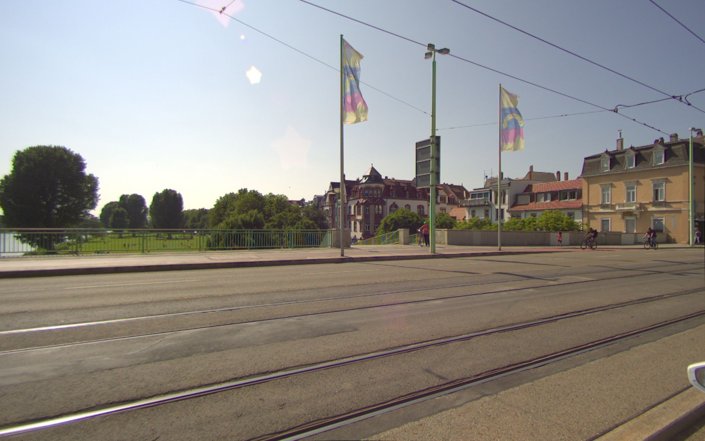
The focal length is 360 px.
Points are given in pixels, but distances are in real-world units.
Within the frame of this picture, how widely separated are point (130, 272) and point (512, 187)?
59033mm

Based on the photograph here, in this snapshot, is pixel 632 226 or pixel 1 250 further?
pixel 632 226

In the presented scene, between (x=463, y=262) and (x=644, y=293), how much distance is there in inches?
277

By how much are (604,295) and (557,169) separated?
268 ft

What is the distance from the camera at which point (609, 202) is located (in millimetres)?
44558

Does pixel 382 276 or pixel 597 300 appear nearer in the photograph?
pixel 597 300

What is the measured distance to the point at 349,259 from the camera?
15879mm

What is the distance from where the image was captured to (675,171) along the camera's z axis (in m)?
38.4

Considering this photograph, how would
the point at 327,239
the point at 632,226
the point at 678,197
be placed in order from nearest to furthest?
the point at 327,239
the point at 678,197
the point at 632,226

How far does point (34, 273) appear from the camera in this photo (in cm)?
1075

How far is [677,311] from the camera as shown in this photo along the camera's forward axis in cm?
609

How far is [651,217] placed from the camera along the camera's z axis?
40.5 metres

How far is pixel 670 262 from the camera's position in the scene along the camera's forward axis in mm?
14442

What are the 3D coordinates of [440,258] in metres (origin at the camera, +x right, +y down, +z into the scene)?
(3.94, 1.55, 16.70)

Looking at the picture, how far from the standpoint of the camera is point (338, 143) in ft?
55.0

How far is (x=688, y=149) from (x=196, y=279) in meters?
50.0

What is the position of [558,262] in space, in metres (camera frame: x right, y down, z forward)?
(8.40, 1.55, 14.94)

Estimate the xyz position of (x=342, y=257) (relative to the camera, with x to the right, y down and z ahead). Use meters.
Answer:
(-0.56, 1.45, 16.12)

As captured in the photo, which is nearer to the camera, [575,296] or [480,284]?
[575,296]

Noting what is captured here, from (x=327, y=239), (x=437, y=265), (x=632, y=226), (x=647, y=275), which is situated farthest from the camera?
(x=632, y=226)

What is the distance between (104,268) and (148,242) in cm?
559

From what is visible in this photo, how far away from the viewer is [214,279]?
378 inches

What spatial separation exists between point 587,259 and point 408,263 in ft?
28.5
